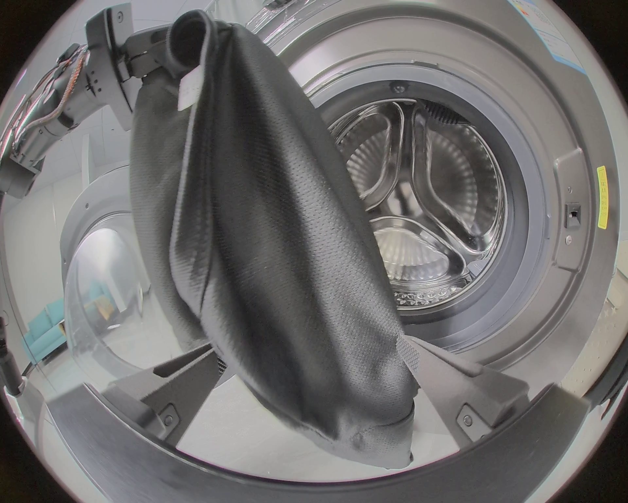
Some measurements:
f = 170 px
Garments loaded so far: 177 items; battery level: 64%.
Query: Order the surface at column 458, row 226 and the surface at column 446, row 274 by distance to the camera: which is closest?
Result: surface at column 458, row 226
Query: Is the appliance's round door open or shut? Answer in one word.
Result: Open
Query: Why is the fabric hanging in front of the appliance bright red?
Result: It isn't red; it's dark grey or black.
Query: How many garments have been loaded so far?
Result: 177 items
Query: whether the surface at column 452, row 264 is farther from the viewer than the surface at column 467, row 219
Result: yes
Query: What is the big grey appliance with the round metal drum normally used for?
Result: It is used for washing clothes and other laundry.
Query: From the camera, how far is the drum @ column 426, row 210? Use millimetres. Just the number.
Result: 355
Query: which is nearer, the surface at column 380, row 205 or the surface at column 437, row 213
Result: surface at column 437, row 213
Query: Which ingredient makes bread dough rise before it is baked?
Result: Yeast
